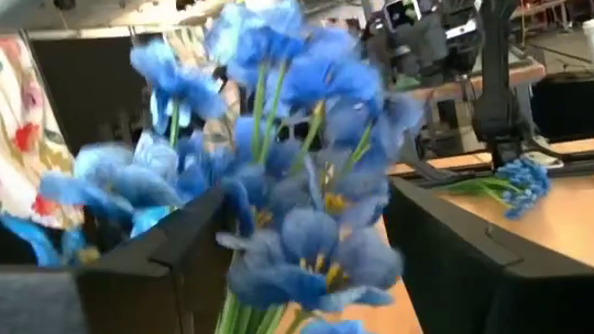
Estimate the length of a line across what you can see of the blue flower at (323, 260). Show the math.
Physical size: about 4.1 cm
Edge pixels: (244, 257), (401, 263)
Apparent size = sqrt((401 - 244)^2 + (263 - 257)^2) = 157 px
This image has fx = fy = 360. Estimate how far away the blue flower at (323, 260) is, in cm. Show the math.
Distance = focal length * physical size / apparent size = 360 * 4.1 / 157 = 9.4 cm
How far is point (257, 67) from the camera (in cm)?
11.1
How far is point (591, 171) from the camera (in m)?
0.67
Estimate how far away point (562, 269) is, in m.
0.06
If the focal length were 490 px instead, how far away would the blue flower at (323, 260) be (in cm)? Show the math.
Distance = focal length * physical size / apparent size = 490 * 4.1 / 157 = 12.8 cm
